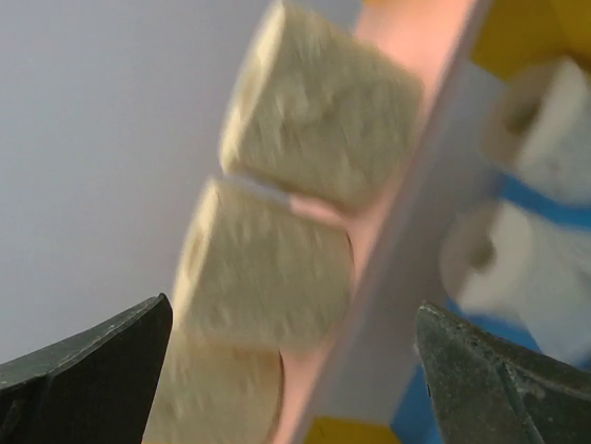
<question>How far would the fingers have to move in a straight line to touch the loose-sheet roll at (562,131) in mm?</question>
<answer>319 mm</answer>
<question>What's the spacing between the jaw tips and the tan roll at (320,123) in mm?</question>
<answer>146 mm</answer>
